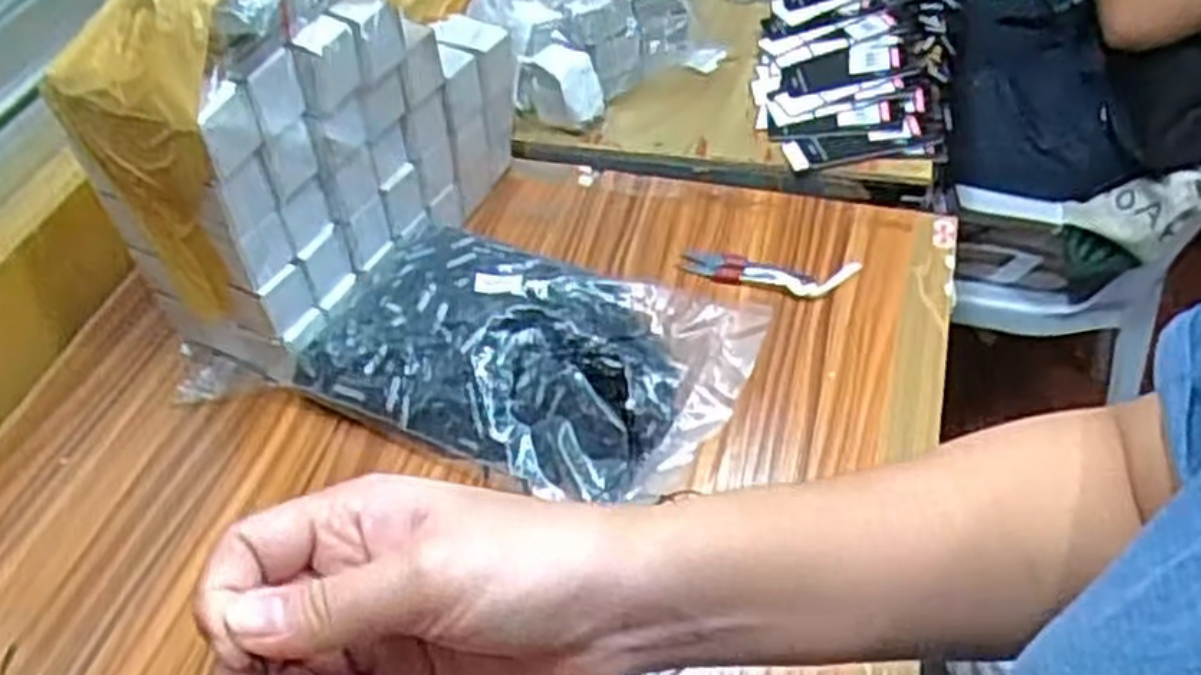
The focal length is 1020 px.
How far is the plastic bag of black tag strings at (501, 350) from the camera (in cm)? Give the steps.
Edges: (326, 320), (727, 422)
True size across the view: about 27.3 cm
Apparent size = sqrt((727 - 326)^2 + (422 - 320)^2) = 414 px
Depth = focal length * true size / apparent size = 1020 * 27.3 / 414 = 67.3 cm
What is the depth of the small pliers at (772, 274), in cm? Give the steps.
Edges: (681, 263), (854, 275)
True size across the view: about 12.8 cm
Apparent size = sqrt((854 - 681)^2 + (275 - 263)^2) = 173 px
Depth = focal length * true size / apparent size = 1020 * 12.8 / 173 = 75.5 cm
